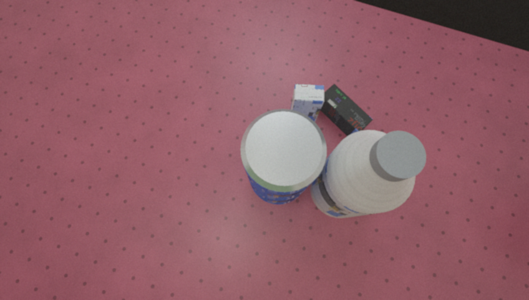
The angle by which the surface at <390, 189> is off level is 59 deg.
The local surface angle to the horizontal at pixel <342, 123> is 90 deg.
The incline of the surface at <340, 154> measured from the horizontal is 59 deg.
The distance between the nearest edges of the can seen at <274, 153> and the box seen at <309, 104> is 3 cm.
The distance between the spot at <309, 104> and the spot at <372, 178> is 12 cm.
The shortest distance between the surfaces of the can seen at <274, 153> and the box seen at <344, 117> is 6 cm.
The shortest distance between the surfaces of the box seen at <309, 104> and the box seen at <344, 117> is 1 cm.
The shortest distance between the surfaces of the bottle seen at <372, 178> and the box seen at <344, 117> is 3 cm.
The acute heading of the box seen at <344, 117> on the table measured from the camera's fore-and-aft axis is 40 deg.
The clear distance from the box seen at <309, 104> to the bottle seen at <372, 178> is 5 cm.
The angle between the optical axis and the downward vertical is 15 deg.
